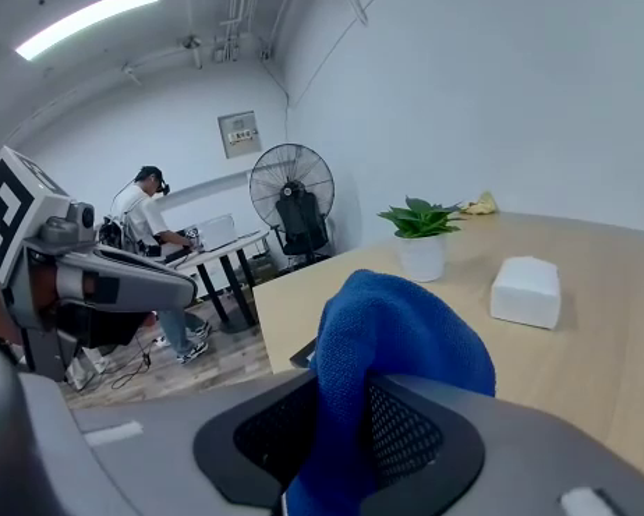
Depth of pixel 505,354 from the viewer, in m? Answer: Pixel 505,354 sits about 0.171 m away.
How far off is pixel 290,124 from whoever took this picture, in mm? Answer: 2651 mm.
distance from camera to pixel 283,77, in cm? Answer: The camera is 243.8 cm from pixel 283,77.
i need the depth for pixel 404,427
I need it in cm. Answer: 6.1 cm, roughly.
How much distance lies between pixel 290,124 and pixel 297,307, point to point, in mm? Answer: My estimate is 2977 mm.
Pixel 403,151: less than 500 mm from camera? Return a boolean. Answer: false
